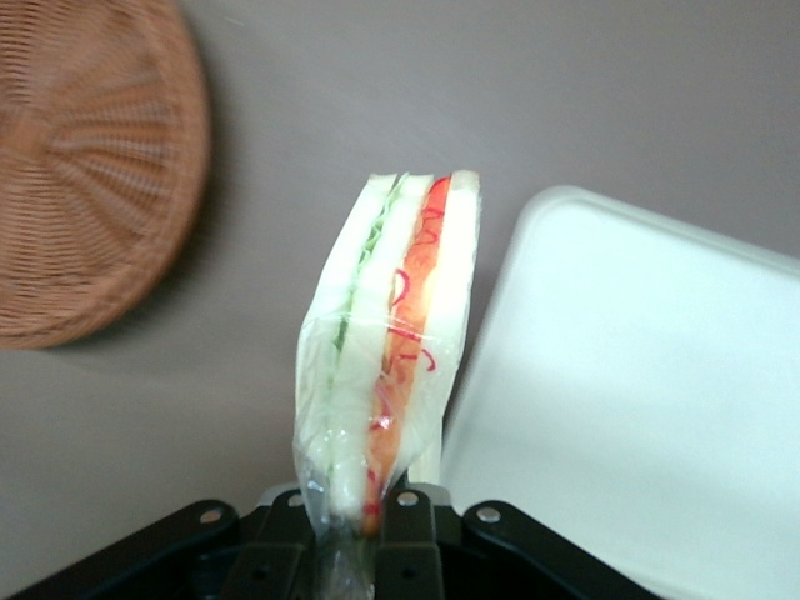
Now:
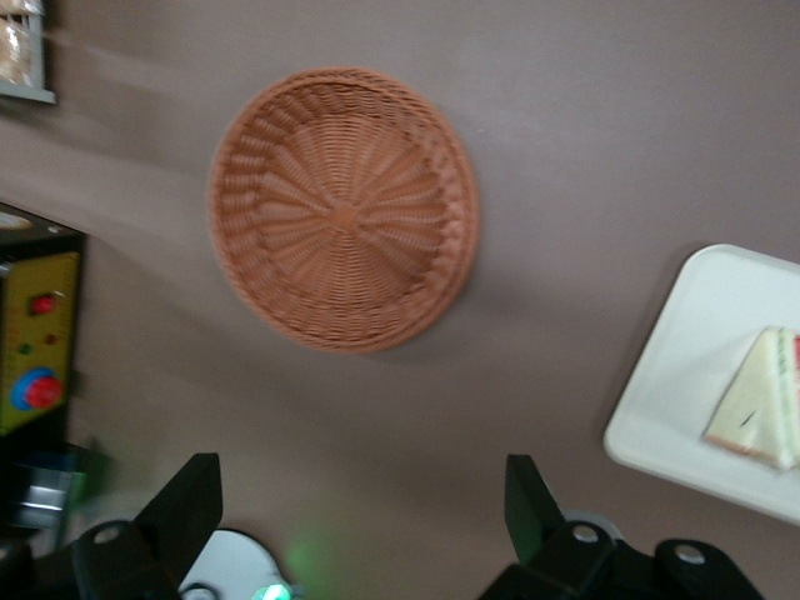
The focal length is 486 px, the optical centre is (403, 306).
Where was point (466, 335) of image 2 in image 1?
[225, 328]
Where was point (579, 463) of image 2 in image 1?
hidden
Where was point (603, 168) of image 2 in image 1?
[407, 79]
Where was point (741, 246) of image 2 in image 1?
[598, 197]
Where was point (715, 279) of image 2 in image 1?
[567, 243]
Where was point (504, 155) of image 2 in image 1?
[270, 57]
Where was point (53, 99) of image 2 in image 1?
out of view
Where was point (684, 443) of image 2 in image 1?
[541, 490]
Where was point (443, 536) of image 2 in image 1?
out of view
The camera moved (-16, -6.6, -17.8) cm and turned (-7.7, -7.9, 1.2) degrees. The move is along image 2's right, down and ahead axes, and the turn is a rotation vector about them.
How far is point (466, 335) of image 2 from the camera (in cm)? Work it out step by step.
Same point in image 1: (225, 328)
Lens distortion: small
Without the rotation = (225, 328) rotated by (7.7, 7.9, -1.2) degrees = (297, 266)
Disparity in x = 297 - 466 = -169 px
Pixels from centre = 297 - 403 = -106 px
Depth = (focal length · move right - pixels from centre · move ahead) / disparity = (486 · (-16) - (-106) · (-17.8)) / (-169) = (-7776 - 1886.8) / (-169) = -9662.8 / (-169) = 57.2 cm
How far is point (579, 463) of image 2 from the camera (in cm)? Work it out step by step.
Same point in image 1: hidden, so can't triangulate
Depth by eye ≈ 58.2 cm
